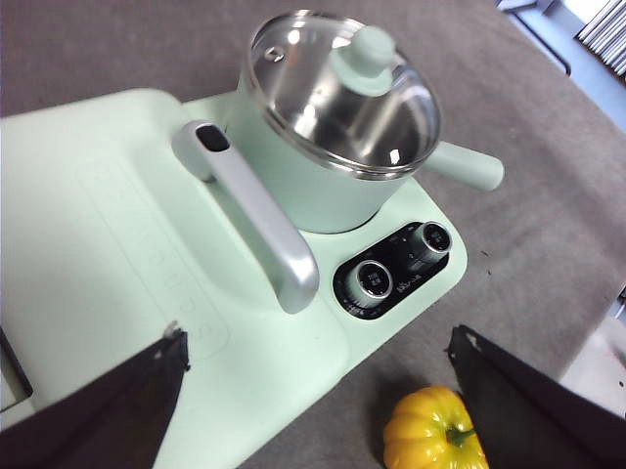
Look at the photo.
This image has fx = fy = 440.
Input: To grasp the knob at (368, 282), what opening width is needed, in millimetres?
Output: 36
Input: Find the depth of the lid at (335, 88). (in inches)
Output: 12
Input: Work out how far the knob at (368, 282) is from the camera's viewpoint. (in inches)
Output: 13
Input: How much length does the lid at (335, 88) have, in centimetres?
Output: 15
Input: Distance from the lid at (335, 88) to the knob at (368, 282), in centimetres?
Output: 14
